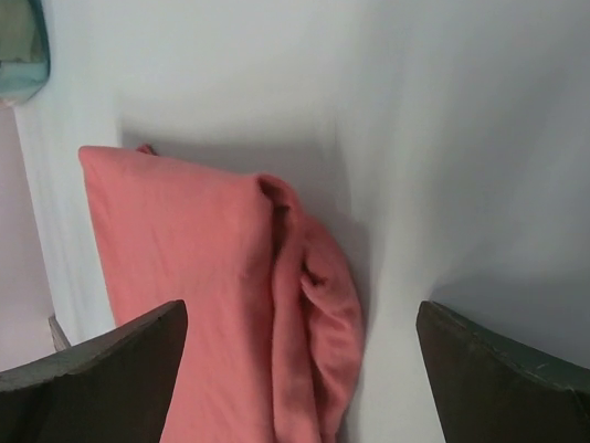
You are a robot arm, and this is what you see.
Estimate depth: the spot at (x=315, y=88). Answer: I'd say 17.3 cm.
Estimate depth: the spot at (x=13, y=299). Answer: I'd say 82.0 cm.
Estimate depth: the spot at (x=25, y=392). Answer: I'd say 6.4 cm.
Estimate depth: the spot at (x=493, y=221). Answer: I'd say 12.7 cm.
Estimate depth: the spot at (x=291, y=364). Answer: I'd say 16.8 cm.
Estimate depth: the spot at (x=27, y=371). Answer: I'd say 7.7 cm.
